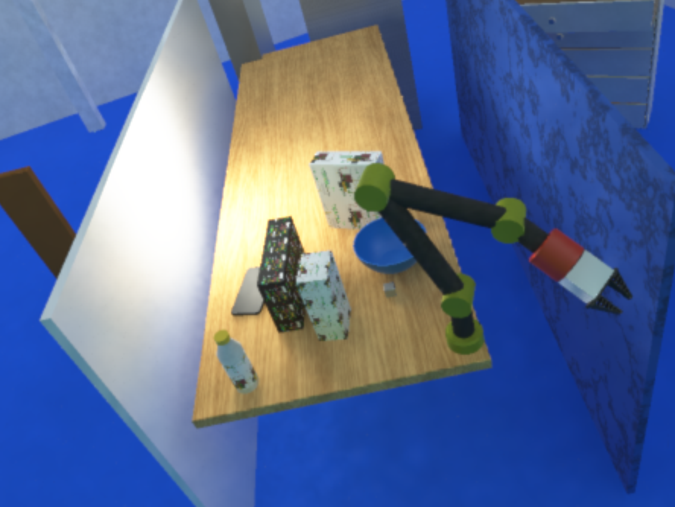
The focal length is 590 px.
point [151, 329] → the box located at [282, 274] length - 0.35 m.
distance camera to the box located at [282, 274] - 1.25 m.
sensor-to-bottle located at [236, 363] distance - 1.18 m.
lens-to-point [37, 340] distance - 2.57 m.
est. distance point [254, 267] to the bottle located at [236, 363] - 0.39 m.
point [254, 267] depth (from camera) - 1.52 m.
